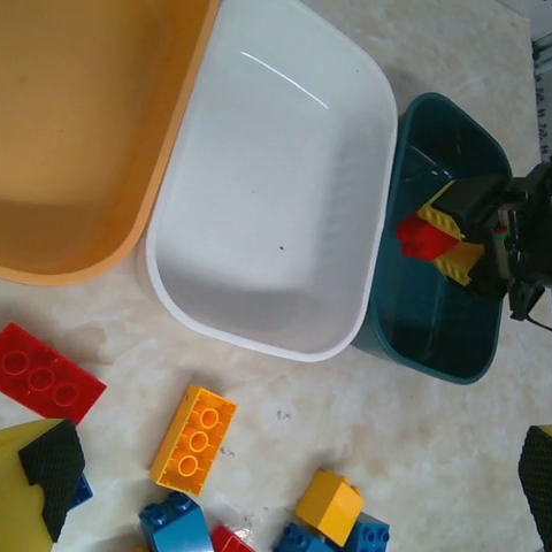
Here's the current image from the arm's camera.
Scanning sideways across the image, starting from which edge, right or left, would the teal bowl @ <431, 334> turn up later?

left

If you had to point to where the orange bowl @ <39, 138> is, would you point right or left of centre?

left

